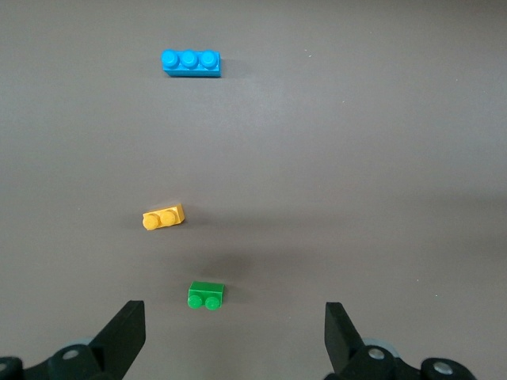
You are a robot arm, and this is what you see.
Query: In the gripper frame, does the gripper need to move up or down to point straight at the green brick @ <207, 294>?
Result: It's down.
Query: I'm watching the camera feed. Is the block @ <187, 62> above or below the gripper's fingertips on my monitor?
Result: The block @ <187, 62> appears above the gripper's fingertips in the picture.
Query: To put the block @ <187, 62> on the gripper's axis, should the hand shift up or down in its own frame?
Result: It's up.
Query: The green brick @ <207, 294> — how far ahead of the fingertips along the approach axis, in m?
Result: It's 0.387 meters.
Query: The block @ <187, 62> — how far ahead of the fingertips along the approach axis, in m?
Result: It's 0.360 meters.
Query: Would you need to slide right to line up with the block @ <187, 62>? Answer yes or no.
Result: no
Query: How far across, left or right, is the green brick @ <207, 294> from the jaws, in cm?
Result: From here, 8.0 centimeters left.
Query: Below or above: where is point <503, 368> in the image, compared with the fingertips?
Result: Point <503, 368> appears below the fingertips in the image.
